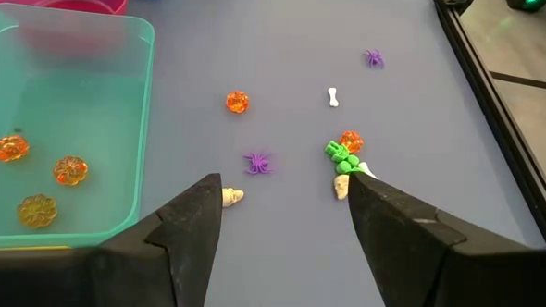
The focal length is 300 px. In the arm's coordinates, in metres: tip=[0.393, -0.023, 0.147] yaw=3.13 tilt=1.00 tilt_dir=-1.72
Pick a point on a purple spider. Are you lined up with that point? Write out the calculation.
Purple spider: at (256, 162)
Where the gripper would land if it went straight down: (227, 276)
Gap right in the image ≈ 0.021 m
Gap up in the image ≈ 0.099 m
Image right, in the arm's axes = (cos(yaw), sin(yaw)) = (cos(3.13), sin(3.13)) = (-1.000, 0.012)
Image up, in the arm's axes = (-sin(yaw), cos(yaw)) = (-0.012, -1.000)
Move = gap right × image right + gap up × image up = 0.021 × (-1.000, 0.012) + 0.099 × (-0.012, -1.000) = (-0.022, -0.099) m
Goal = tip + move = (0.393, -0.023) + (-0.022, -0.099) = (0.371, -0.122) m
Length of the move = √((-0.022)² + (-0.099)²) = 0.101 m
Lined up (within 0.02 m)? 0.101 ≥ 0.02, so no
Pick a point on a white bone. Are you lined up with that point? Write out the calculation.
White bone: at (332, 96)
Where the gripper would land if it went straight down: (227, 276)
Gap right in the image ≈ 0.110 m
Gap up in the image ≈ 0.196 m
Image right, in the arm's axes = (cos(yaw), sin(yaw)) = (cos(3.13), sin(3.13)) = (-1.000, 0.012)
Image up, in the arm's axes = (-sin(yaw), cos(yaw)) = (-0.012, -1.000)
Move = gap right × image right + gap up × image up = 0.110 × (-1.000, 0.012) + 0.196 × (-0.012, -1.000) = (-0.112, -0.195) m
Goal = tip + move = (0.393, -0.023) + (-0.112, -0.195) = (0.281, -0.218) m
Length of the move = √((-0.112)² + (-0.195)²) = 0.225 m
Lined up (within 0.02 m)? 0.225 ≥ 0.02, so no
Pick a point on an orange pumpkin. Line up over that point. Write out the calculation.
Orange pumpkin: at (236, 103)
Where the gripper would land if it went straight down: (227, 276)
Gap right in the image ≈ -0.002 m
Gap up in the image ≈ 0.164 m
Image right, in the arm's axes = (cos(yaw), sin(yaw)) = (cos(3.13), sin(3.13)) = (-1.000, 0.012)
Image up, in the arm's axes = (-sin(yaw), cos(yaw)) = (-0.012, -1.000)
Move = gap right × image right + gap up × image up = -0.002 × (-1.000, 0.012) + 0.164 × (-0.012, -1.000) = (0.000, -0.164) m
Goal = tip + move = (0.393, -0.023) + (0.000, -0.164) = (0.393, -0.187) m
Length of the move = √(0.000² + (-0.164)²) = 0.164 m
Lined up before the move (within 0.02 m)? 0.164 ≥ 0.02, so no
